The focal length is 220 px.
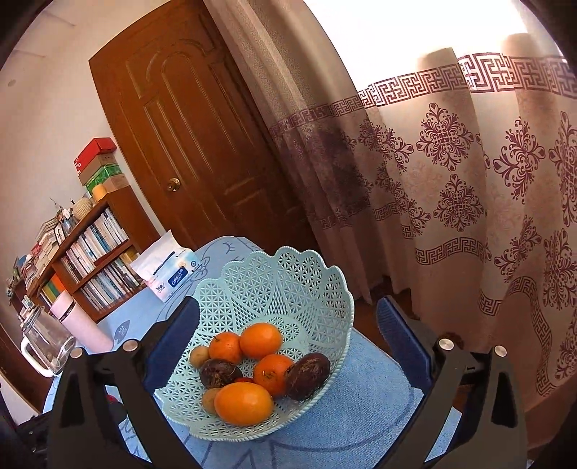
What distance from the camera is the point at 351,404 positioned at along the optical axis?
12.5 cm

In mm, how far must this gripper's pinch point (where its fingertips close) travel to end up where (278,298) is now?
130

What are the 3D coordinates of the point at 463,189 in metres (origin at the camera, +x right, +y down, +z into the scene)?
(0.387, -0.102, 0.363)

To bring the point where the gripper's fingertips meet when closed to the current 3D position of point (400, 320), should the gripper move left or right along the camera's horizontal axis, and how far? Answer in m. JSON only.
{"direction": "right", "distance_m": 0.048}

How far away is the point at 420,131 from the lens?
0.337 meters

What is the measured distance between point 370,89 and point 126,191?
1193 mm

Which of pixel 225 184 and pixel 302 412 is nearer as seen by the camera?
pixel 302 412

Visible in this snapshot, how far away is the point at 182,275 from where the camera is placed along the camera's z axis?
0.421m

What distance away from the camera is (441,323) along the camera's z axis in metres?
0.564

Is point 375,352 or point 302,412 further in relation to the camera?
point 375,352

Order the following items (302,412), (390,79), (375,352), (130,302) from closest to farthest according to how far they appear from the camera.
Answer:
(302,412), (375,352), (390,79), (130,302)

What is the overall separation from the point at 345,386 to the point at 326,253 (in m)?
0.871

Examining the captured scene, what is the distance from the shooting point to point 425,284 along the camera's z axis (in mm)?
516

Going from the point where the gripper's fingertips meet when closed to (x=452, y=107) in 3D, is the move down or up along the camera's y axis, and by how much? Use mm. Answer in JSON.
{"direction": "up", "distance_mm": 282}

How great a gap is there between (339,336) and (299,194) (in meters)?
0.849

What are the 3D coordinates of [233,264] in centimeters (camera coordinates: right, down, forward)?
(-6.7, 3.5, 27.4)

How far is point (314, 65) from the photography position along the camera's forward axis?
0.536 meters

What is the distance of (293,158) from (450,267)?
63.6 cm

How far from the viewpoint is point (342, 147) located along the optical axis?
70.0 cm

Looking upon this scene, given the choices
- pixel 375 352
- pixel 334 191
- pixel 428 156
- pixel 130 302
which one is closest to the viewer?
pixel 375 352

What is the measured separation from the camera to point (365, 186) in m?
0.716

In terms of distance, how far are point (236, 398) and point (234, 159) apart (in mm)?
1118

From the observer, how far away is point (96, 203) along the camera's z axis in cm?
79.8

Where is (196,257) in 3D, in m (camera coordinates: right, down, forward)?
(-0.193, 0.046, 0.448)

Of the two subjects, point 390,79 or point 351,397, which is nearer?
point 351,397

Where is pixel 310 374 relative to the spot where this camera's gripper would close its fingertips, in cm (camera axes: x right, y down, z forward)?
(1.4, 5.2, -0.7)

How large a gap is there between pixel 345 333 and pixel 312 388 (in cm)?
4.5
